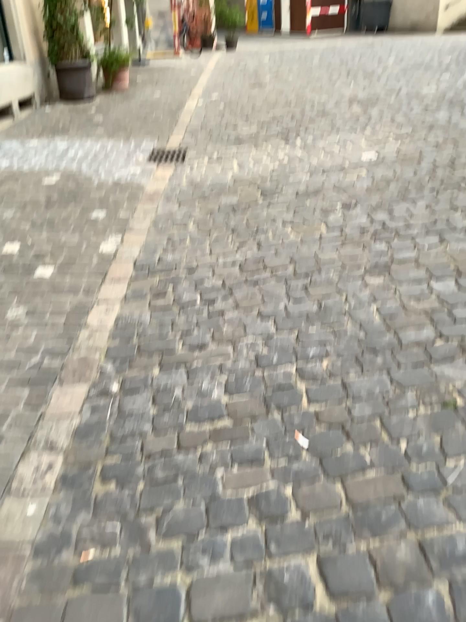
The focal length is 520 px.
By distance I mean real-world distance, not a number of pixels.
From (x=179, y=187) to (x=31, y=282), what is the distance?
1.77 meters

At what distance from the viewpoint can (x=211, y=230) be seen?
3562 mm

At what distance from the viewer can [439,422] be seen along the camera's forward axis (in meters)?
1.87

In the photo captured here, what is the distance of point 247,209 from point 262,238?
1.76ft

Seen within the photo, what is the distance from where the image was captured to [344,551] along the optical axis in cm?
149

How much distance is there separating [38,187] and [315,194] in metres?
2.32

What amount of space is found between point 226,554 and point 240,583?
0.34 ft

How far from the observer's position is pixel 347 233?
3.31 meters

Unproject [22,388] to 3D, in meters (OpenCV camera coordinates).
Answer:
(-0.91, 0.34, 2.21)

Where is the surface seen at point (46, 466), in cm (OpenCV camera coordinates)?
(-68, 57, 187)

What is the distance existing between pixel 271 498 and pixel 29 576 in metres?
0.76

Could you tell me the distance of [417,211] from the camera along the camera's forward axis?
11.5ft

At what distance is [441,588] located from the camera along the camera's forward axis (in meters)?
1.37

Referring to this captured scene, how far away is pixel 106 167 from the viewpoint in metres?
4.84

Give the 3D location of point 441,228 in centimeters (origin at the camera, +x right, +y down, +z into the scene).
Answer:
(130, -51, 324)

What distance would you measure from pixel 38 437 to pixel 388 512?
1.30 metres

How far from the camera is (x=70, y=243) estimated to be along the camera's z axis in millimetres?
3439

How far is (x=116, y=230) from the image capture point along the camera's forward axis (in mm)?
3611
